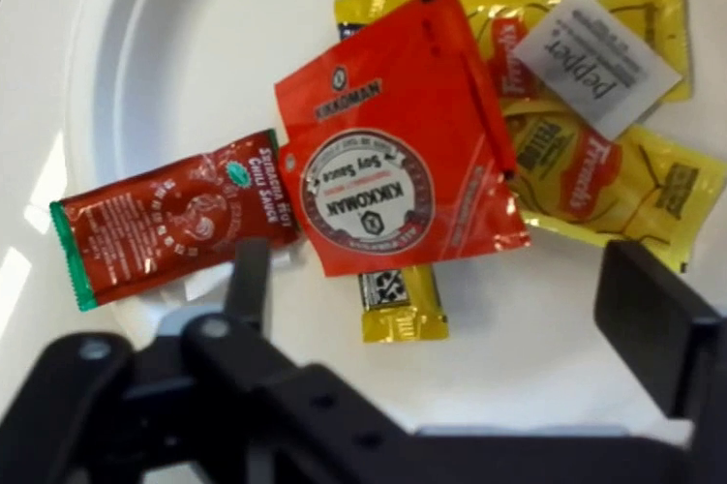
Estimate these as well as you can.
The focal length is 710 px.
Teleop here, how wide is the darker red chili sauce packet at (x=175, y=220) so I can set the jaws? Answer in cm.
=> 3.5
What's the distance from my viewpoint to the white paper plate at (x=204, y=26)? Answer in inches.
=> 9.2
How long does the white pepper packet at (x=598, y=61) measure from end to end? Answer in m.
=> 0.038
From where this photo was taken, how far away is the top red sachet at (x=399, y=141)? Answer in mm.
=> 184
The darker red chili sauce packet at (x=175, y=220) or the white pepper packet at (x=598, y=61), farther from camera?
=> darker red chili sauce packet
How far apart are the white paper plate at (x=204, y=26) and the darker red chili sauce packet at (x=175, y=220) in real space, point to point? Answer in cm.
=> 6.4
